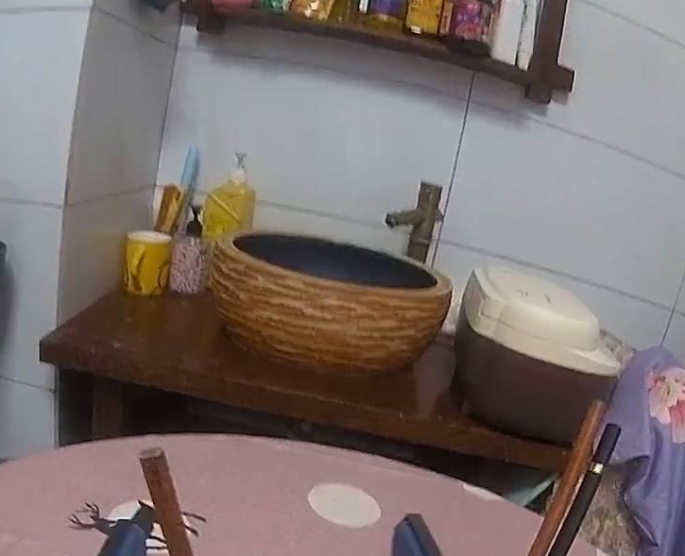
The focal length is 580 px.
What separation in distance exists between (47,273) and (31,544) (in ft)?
1.709

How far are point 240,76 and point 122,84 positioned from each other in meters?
0.294

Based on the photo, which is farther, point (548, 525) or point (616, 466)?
point (616, 466)

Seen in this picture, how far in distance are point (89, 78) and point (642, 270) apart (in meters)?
1.151

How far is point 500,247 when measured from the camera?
1.186 metres

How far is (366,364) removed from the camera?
817mm

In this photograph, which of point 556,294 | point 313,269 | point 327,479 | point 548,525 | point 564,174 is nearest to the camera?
point 548,525

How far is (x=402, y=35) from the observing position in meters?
1.012

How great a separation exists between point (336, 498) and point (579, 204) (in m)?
0.896

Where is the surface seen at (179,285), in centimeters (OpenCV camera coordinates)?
(-30.4, 1.0, 105.6)

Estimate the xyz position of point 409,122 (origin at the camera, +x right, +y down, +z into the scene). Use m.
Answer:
(0.138, -0.315, 1.134)

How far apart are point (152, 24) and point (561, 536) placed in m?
1.020

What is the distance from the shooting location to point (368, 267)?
3.475 ft

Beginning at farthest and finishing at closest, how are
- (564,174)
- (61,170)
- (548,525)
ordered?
(564,174), (61,170), (548,525)

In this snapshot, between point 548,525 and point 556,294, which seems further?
point 556,294

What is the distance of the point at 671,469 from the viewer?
28.41 inches

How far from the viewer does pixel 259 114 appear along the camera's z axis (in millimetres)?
1132

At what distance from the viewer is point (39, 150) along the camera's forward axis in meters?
0.751

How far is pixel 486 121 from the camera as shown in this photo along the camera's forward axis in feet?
3.710

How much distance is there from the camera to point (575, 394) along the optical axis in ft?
2.373

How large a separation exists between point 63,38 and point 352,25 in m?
0.515

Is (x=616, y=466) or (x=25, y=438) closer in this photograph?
(x=616, y=466)

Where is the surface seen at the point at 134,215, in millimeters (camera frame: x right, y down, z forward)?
(-393, -129, 1061)
